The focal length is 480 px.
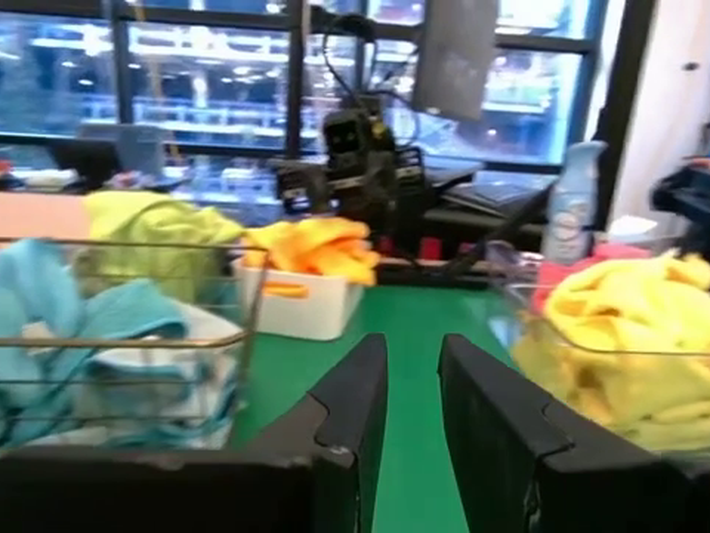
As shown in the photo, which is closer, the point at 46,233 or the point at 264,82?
the point at 46,233

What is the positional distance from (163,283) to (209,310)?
0.085 metres

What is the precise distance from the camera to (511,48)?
3.416 meters

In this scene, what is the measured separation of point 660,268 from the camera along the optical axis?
0.408 meters

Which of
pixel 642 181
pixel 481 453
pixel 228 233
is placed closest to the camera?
pixel 481 453

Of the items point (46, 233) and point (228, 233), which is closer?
point (228, 233)

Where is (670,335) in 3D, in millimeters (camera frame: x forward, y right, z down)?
(358, 239, 52)

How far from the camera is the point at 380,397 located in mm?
77

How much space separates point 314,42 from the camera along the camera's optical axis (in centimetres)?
116.9

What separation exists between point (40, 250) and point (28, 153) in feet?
12.089

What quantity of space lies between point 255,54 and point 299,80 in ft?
8.135

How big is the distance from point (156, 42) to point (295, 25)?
263.2cm

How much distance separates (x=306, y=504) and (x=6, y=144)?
4.175 meters

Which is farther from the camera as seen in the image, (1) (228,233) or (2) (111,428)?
(1) (228,233)

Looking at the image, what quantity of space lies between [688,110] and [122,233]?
142.28 inches

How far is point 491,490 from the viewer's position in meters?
0.071

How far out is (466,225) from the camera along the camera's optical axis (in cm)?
105.2

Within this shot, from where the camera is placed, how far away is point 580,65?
349.3 centimetres

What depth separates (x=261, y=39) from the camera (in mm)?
3355

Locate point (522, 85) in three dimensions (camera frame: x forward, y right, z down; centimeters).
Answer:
(349.3, 122.7, -132.5)

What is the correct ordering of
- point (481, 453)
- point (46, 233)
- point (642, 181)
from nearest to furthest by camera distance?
point (481, 453) < point (46, 233) < point (642, 181)

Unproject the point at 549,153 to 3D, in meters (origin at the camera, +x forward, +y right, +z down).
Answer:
(3.642, 1.484, -0.862)

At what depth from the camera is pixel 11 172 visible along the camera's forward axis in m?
2.142
